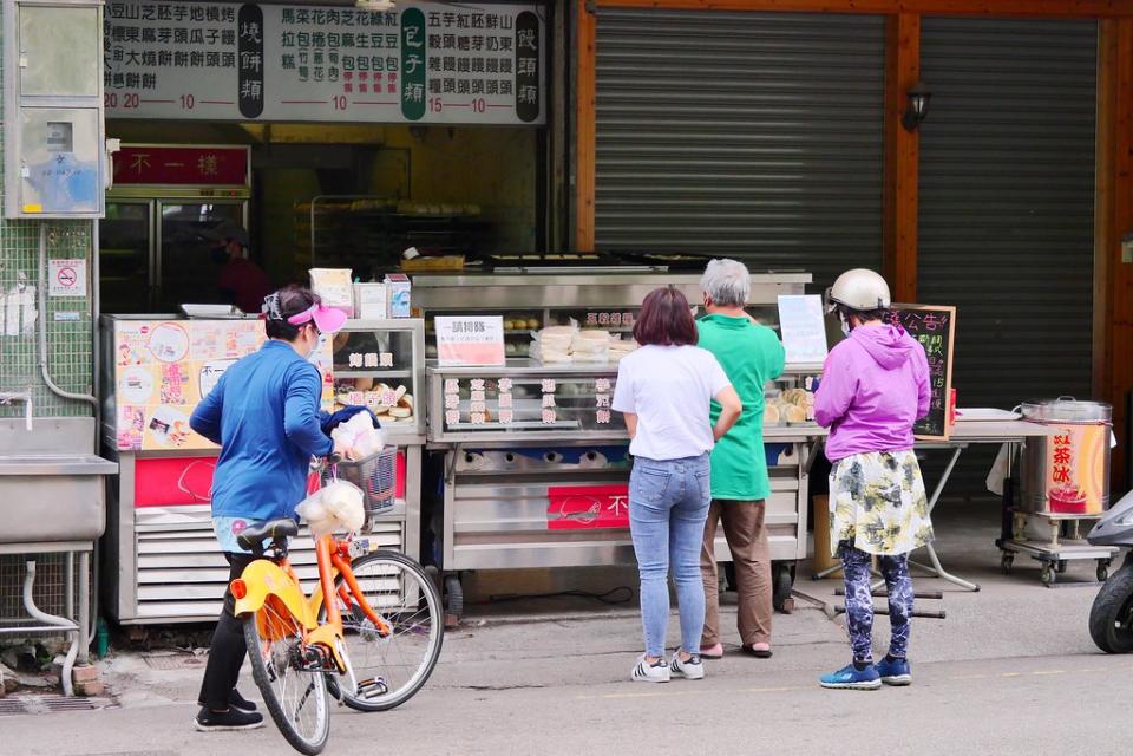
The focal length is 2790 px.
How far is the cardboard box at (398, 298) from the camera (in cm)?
1354.5
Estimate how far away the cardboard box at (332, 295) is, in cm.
1342.4
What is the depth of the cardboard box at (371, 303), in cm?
1349.8
